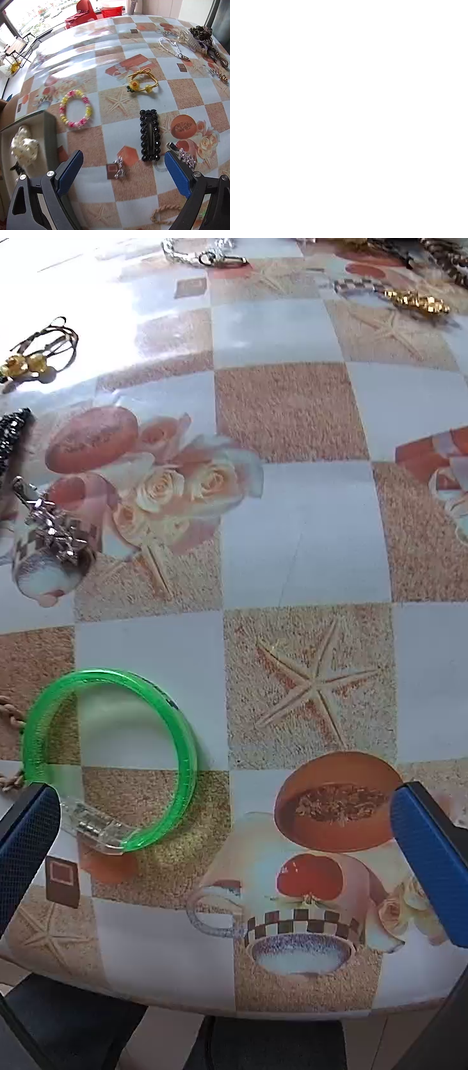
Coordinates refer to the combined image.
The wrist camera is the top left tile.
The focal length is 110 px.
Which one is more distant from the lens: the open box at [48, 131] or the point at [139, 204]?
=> the open box at [48, 131]
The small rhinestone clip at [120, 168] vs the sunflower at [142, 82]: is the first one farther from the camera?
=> no
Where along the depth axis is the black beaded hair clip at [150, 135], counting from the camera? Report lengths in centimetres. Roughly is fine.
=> 15 centimetres
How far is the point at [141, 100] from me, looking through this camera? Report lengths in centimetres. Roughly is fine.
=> 18 centimetres
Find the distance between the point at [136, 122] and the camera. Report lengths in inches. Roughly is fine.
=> 7 inches
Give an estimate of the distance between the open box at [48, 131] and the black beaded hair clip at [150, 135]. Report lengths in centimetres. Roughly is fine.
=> 16 centimetres
